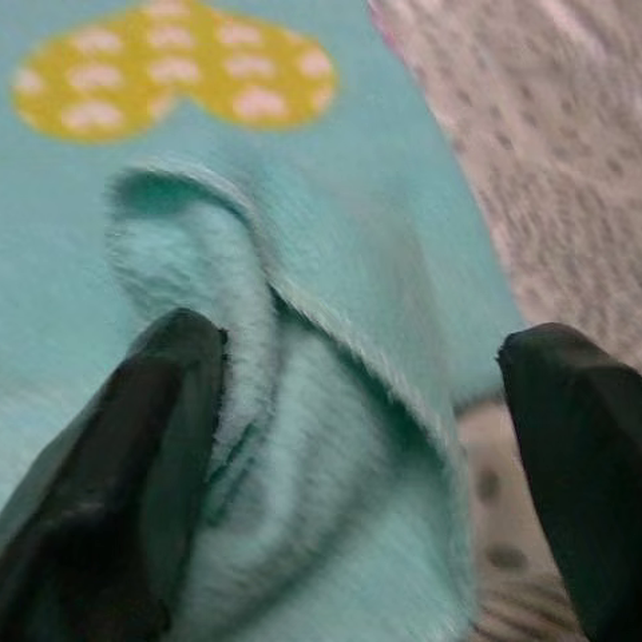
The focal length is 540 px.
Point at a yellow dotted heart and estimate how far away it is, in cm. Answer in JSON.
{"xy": [178, 79], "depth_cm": 20.8}
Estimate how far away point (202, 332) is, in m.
0.09
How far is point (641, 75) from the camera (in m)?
0.25
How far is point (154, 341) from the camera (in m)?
0.09
